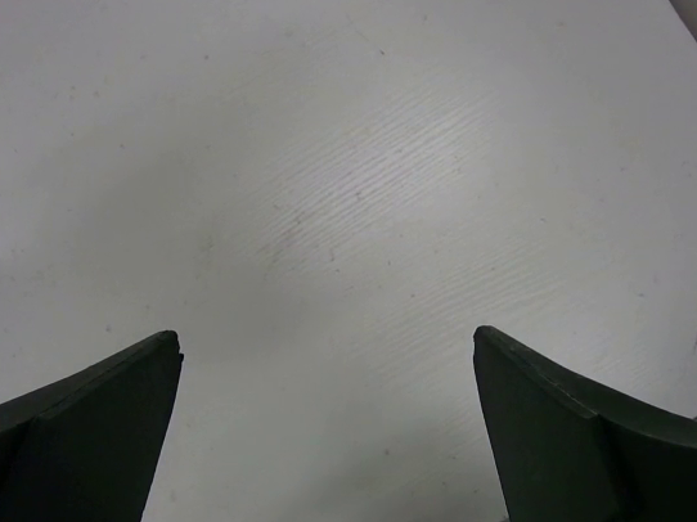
[request] I want to know how far the point at (619, 288) is from the camera. I need it in inches. No need to be exact. Format: JSON
[reply] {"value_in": 13}
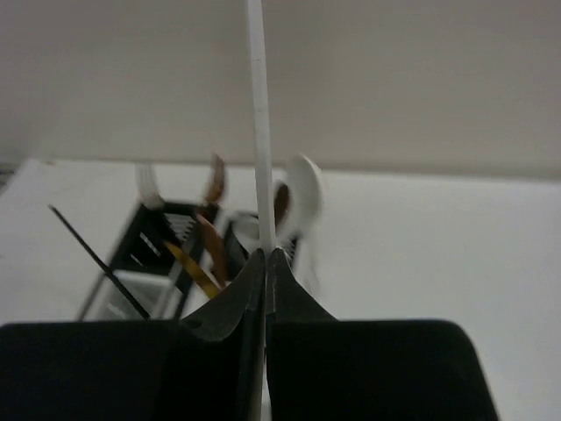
[request] I want to know how far the point at (420, 89) is from the camera. I need it in inches. No need to be exact. Format: JSON
[reply] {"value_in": 17}
